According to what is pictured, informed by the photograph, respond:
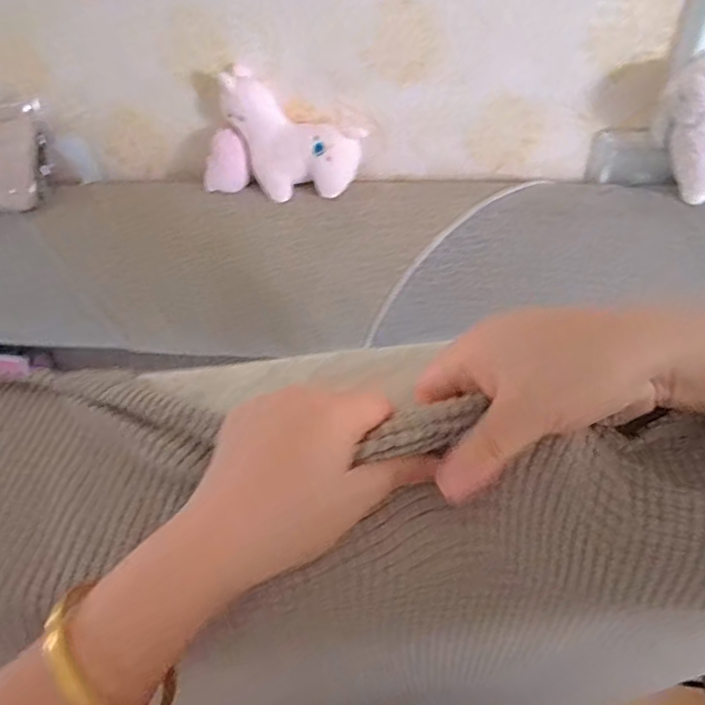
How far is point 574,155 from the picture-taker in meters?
0.96

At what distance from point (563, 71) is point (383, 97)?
0.30 meters

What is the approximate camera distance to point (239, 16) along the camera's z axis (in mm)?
907

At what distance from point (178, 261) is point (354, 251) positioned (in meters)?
0.35

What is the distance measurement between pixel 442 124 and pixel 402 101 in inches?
3.24

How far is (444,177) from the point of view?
3.302 feet

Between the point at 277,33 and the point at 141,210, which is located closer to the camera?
the point at 277,33

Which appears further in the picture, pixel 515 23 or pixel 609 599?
pixel 515 23

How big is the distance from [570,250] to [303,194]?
483 millimetres

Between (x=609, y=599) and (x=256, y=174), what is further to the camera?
(x=256, y=174)

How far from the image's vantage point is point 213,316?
1.02 metres

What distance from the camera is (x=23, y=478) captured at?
0.29 m

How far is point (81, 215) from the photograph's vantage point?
3.548 feet

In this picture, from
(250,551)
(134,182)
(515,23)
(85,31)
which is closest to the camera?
(250,551)

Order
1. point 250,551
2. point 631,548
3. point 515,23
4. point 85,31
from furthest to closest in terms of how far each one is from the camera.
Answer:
1. point 85,31
2. point 515,23
3. point 631,548
4. point 250,551

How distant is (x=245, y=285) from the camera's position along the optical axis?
992mm

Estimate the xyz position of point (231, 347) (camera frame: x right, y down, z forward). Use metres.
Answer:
(-0.224, -0.009, 0.987)

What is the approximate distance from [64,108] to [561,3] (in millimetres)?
906

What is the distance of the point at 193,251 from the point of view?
1029 mm

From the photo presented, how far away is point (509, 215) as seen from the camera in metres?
0.92

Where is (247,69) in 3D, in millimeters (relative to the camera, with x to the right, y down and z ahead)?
(-183, -493, 928)

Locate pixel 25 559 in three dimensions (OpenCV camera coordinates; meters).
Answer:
(-0.156, 0.099, 0.254)

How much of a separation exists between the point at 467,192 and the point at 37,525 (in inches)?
34.78
